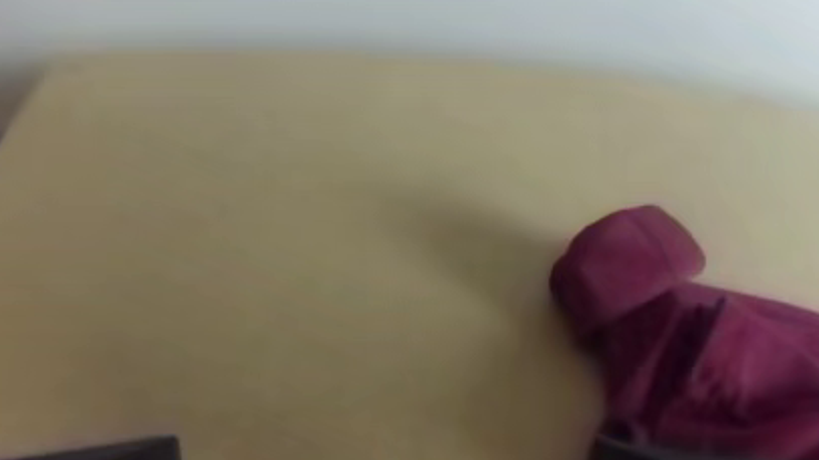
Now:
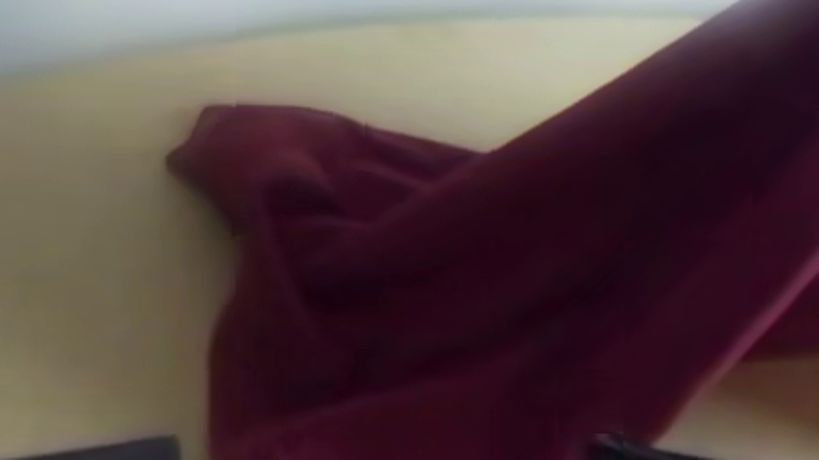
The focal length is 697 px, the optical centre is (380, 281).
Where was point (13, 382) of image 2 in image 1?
[496, 232]
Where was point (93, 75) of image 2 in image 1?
[533, 75]
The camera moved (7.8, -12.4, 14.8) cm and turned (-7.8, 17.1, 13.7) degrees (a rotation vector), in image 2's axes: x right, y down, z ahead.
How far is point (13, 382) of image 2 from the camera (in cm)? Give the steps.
Same point in image 1: (496, 232)
Lens distortion: too large to triangulate
Estimated depth ≈ 24.6 cm
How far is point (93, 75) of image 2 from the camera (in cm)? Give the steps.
Same point in image 1: (533, 75)
Lens distortion: too large to triangulate
Estimated depth ≈ 35.9 cm
